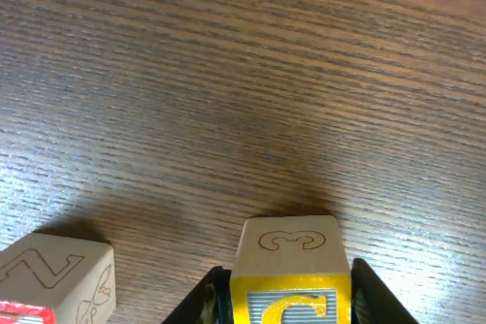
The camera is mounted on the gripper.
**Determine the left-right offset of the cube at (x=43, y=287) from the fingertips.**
Around 0.066 meters left.

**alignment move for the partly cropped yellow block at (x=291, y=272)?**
Shift it 0.004 meters right and 0.015 meters up.

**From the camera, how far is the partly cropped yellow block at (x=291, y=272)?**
0.078 meters.

